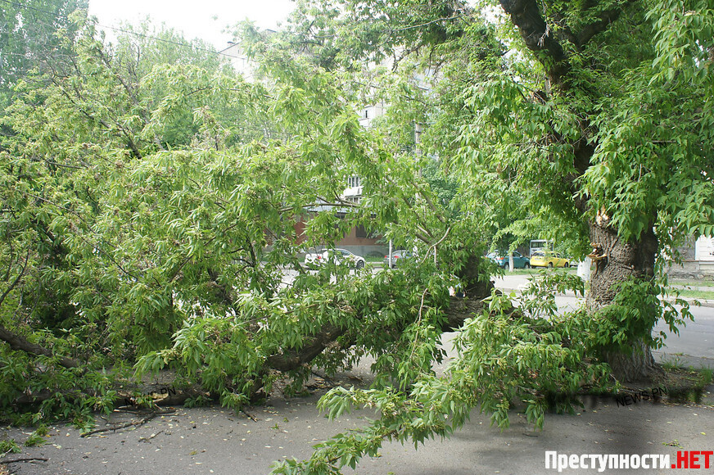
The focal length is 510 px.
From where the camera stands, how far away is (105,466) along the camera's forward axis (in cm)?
400

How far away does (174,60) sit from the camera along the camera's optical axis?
29.8 meters

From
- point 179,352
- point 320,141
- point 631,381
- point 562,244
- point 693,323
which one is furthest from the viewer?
point 693,323

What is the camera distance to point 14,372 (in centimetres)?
480

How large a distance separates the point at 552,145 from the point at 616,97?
2.69 ft

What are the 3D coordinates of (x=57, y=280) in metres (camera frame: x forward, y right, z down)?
(5.77, -3.34, 0.48)

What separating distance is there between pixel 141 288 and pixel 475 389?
10.3 feet

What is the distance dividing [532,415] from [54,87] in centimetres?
734

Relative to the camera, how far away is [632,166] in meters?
4.51

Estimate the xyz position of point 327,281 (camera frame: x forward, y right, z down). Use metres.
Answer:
(5.52, -0.32, 0.47)

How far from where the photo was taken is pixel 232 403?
523 centimetres

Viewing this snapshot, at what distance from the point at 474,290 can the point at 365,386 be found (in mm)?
1819

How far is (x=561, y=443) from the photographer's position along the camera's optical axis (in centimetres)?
456

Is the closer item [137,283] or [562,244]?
[137,283]

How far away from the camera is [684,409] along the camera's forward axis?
553 cm

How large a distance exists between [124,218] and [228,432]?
8.89 feet

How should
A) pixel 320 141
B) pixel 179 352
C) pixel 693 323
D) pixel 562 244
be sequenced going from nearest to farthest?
pixel 179 352 < pixel 320 141 < pixel 562 244 < pixel 693 323

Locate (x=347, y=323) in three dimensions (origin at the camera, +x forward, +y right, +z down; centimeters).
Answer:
(510, -9, 85)

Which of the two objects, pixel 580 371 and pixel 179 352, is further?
pixel 580 371

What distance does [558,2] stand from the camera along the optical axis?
21.1 feet

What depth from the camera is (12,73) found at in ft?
99.0

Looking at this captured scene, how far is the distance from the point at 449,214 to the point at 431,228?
1.28 feet
